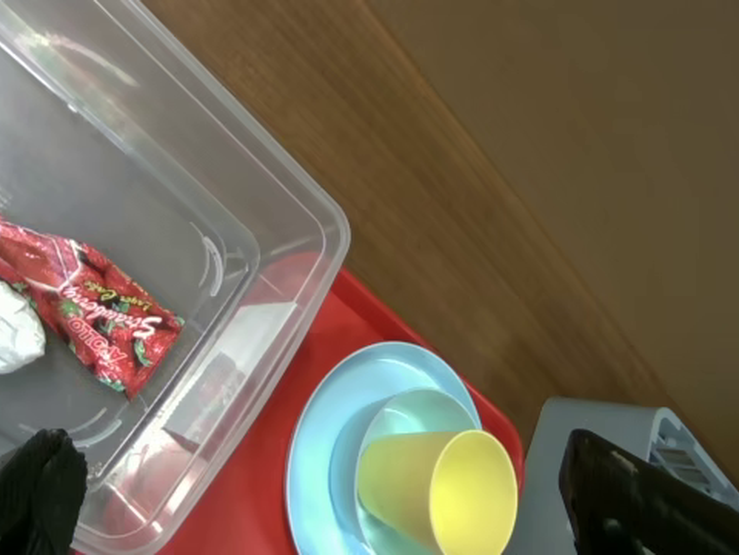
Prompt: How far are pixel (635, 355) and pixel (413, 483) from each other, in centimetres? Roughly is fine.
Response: Straight-line distance, pixel (635, 355) to pixel (413, 483): 47 cm.

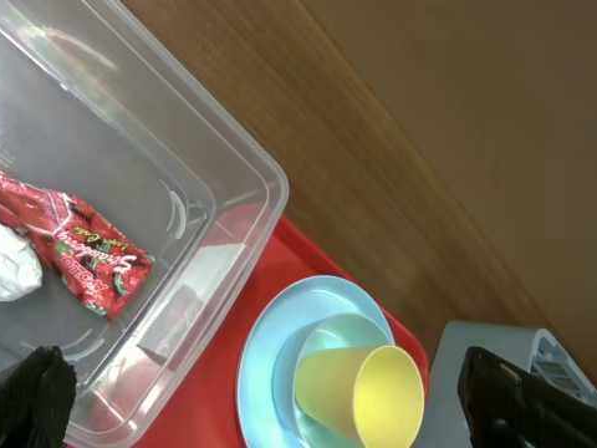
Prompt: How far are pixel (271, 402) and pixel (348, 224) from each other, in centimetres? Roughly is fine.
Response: Straight-line distance, pixel (271, 402) to pixel (348, 224): 20 cm.

